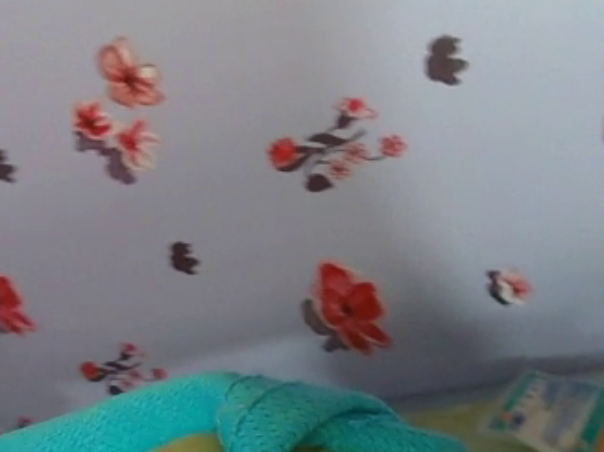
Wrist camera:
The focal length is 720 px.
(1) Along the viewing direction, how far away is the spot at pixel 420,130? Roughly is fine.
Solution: It's about 0.62 meters away.
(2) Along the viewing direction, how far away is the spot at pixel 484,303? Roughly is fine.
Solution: It's about 0.71 meters away.
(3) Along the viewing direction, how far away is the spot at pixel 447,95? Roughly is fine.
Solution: It's about 0.60 meters away.
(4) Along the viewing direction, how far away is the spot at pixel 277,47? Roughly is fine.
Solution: It's about 0.60 meters away.
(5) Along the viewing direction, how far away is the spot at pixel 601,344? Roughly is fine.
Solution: It's about 0.71 meters away.
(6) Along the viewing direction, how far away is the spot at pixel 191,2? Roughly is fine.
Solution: It's about 0.59 meters away.
